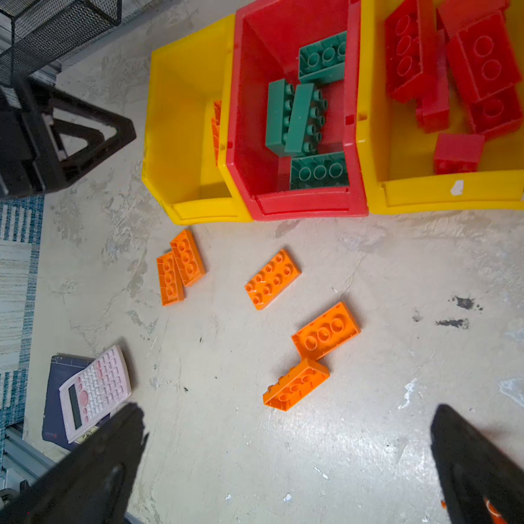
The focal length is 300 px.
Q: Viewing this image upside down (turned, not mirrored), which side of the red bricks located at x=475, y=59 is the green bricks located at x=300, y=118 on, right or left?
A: Right.
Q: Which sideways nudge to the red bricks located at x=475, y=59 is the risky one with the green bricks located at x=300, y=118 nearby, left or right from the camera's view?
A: Left.
